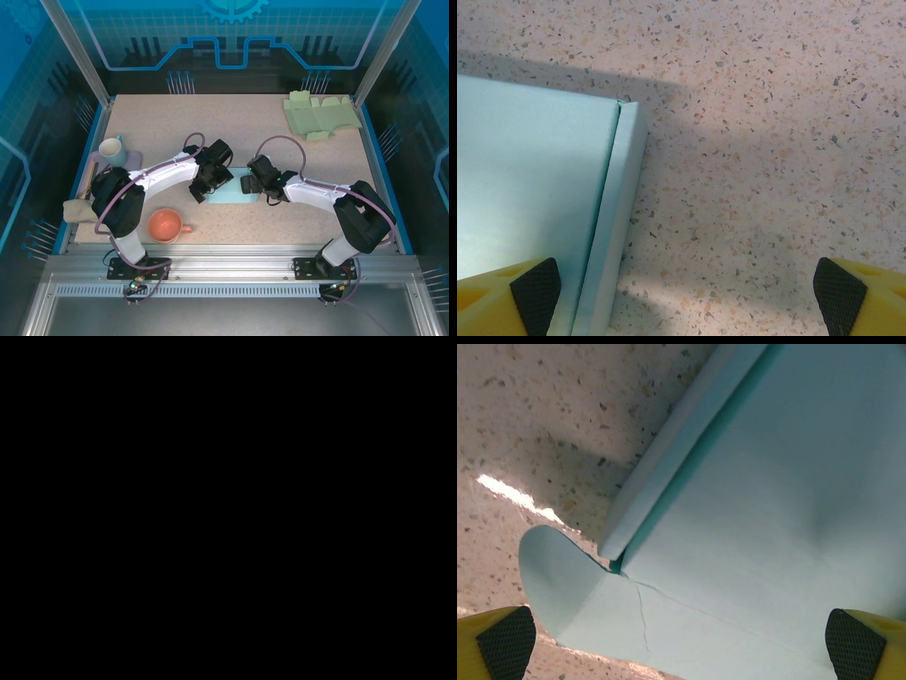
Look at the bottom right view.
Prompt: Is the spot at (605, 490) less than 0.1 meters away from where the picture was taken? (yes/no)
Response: no

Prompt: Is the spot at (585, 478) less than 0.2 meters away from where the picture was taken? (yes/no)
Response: yes

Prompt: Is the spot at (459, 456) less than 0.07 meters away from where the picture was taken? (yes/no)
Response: no

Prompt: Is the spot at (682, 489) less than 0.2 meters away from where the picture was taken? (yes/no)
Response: yes

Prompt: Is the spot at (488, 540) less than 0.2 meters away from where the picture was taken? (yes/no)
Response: yes

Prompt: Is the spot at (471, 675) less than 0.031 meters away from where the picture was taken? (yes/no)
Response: no

